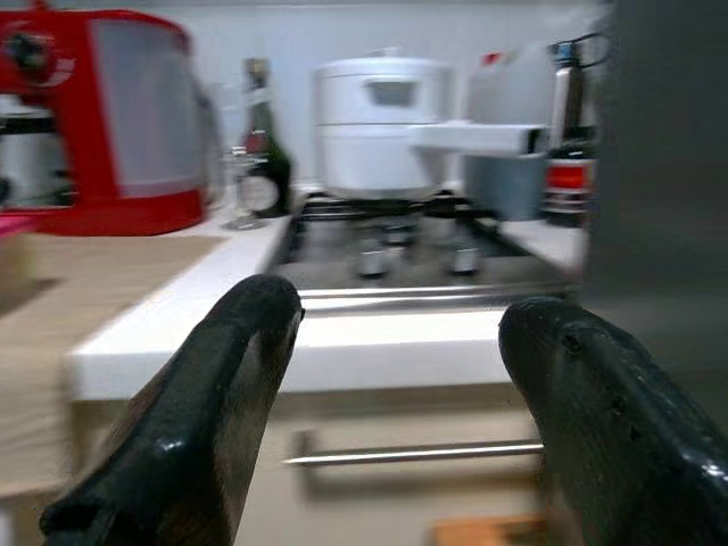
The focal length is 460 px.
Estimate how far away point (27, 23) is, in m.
0.553
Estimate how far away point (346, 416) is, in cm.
33.6
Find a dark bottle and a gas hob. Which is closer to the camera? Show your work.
Dark bottle: at (269, 179), depth: about 71.9 cm
Gas hob: at (372, 255), depth: about 37.5 cm
Comparison: 37.5 < 71.9
Answer: gas hob
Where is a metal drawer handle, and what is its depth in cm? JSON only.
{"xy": [307, 457], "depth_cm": 32.5}
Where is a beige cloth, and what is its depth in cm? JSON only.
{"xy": [92, 278], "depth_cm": 44.5}
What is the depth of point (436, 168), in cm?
62.4
